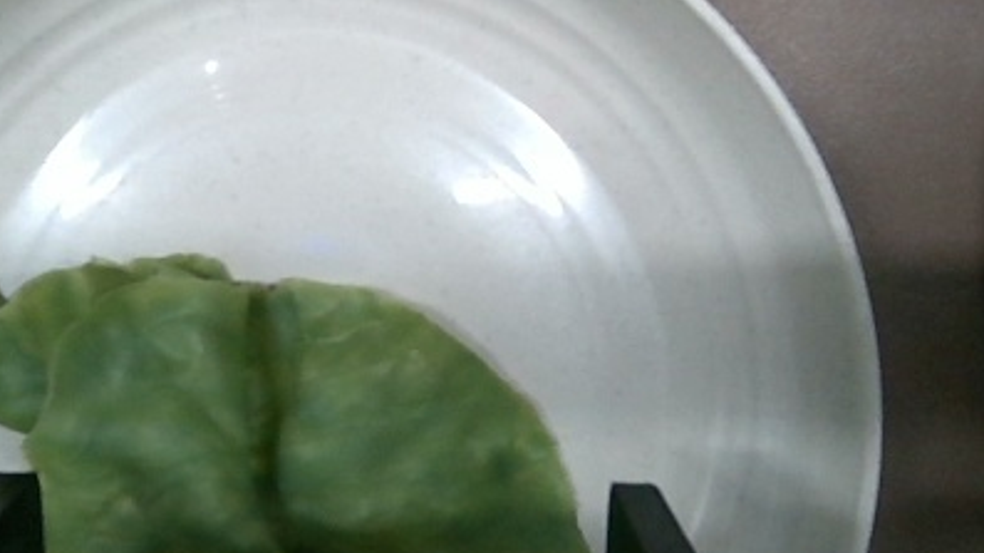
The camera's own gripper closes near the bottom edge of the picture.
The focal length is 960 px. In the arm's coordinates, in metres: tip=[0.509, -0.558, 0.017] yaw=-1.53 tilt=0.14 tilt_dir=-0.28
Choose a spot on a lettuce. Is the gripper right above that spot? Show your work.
Lettuce: pixel (311, 519)
Going straight down, the gripper lands at: (327, 523)
Gap right in the image ≈ -0.003 m
Gap up in the image ≈ 0.001 m
Image right, in the arm's axes = (cos(yaw), sin(yaw)) = (cos(-1.53), sin(-1.53)) = (0.041, -0.999)
Image up, in the arm's axes = (-sin(yaw), cos(yaw)) = (0.999, 0.041)
Move = gap right × image right + gap up × image up = -0.003 × (0.041, -0.999) + 0.001 × (0.999, 0.041) = (0.001, 0.003) m
New position = tip + move = (0.509, -0.558) + (0.001, 0.003) = (0.510, -0.555) m
Length of the move = √(0.001² + 0.003²) = 0.003 m
Lined up (within 0.02 m)? 0.003 < 0.02, so yes
